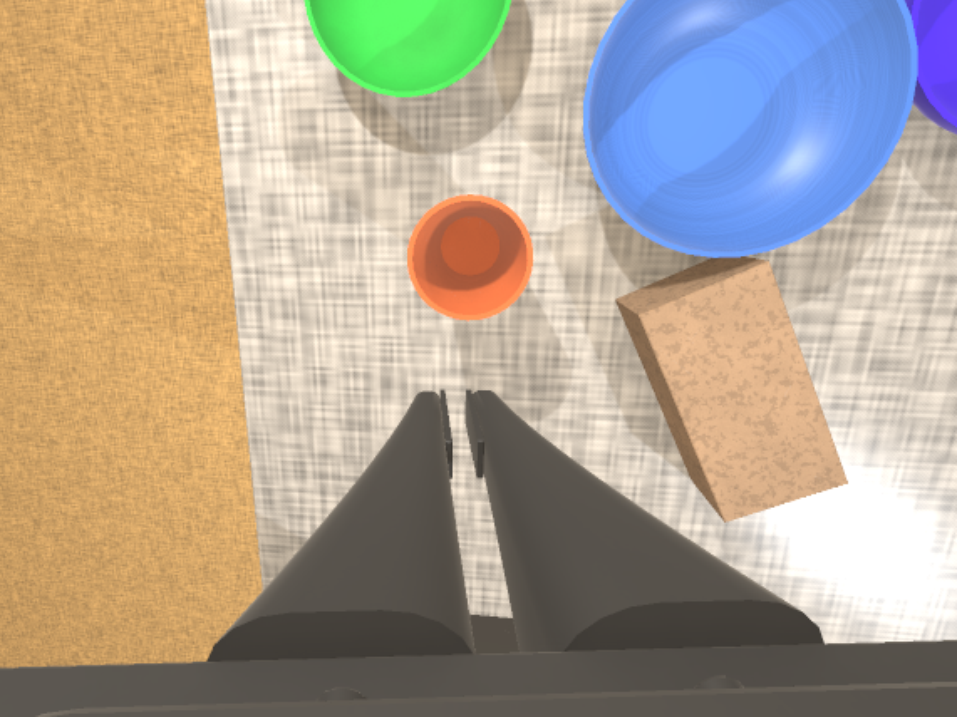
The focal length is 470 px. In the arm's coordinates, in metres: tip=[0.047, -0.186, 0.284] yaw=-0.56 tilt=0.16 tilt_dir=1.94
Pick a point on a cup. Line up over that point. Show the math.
Cup: at (470, 257)
Spot straight below the gripper: (466, 276)
Offset right in the image ≈ 0.002 m
Offset up in the image ≈ 0.013 m
Image right, in the arm's axes = (cos(yaw), sin(yaw)) = (cos(-0.56), sin(-0.56)) = (0.847, -0.531)
Image up, in the arm's axes = (-sin(yaw), cos(yaw)) = (0.531, 0.847)
Move = offset right × image right + offset up × image up = 0.002 × (0.847, -0.531) + 0.013 × (0.531, 0.847) = (0.009, 0.010) m
New position = tip + move = (0.047, -0.186) + (0.009, 0.010) = (0.056, -0.176) m
Length of the move = √(0.009² + 0.010²) = 0.013 m
Lined up to begin with (within 0.02 m)? 0.013 < 0.02, so yes
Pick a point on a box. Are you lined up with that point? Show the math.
Box: at (733, 386)
Spot straight below the gripper: (466, 276)
Offset right in the image ≈ 0.161 m
Offset up in the image ≈ -0.059 m
Image right, in the arm's axes = (cos(yaw), sin(yaw)) = (cos(-0.56), sin(-0.56)) = (0.847, -0.531)
Image up, in the arm's axes = (-sin(yaw), cos(yaw)) = (0.531, 0.847)
Move = offset right × image right + offset up × image up = 0.161 × (0.847, -0.531) + (-0.059) × (0.531, 0.847) = (0.105, -0.135) m
New position = tip + move = (0.047, -0.186) + (0.105, -0.135) = (0.152, -0.321) m
Length of the move = √(0.105² + (-0.135)²) = 0.171 m
Lined up (within 0.02 m)? 0.171 ≥ 0.02, so no
